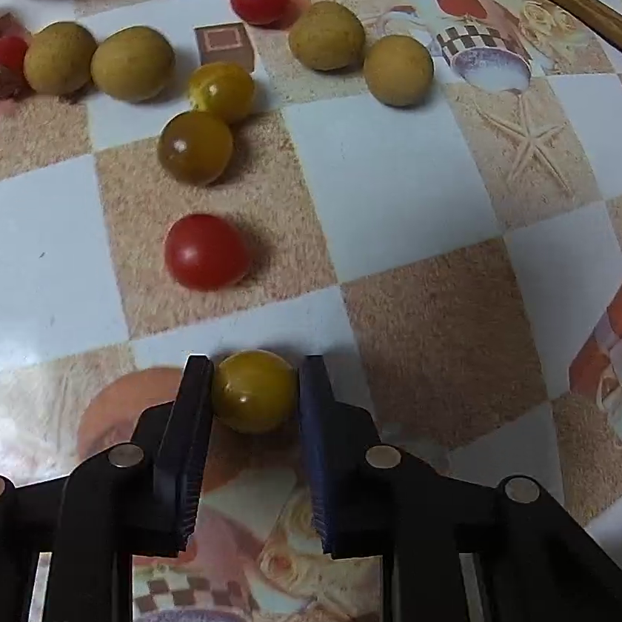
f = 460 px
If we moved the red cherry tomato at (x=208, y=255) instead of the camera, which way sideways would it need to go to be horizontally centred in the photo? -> Right.
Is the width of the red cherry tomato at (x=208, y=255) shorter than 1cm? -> No.
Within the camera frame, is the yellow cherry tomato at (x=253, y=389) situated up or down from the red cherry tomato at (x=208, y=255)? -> Down.
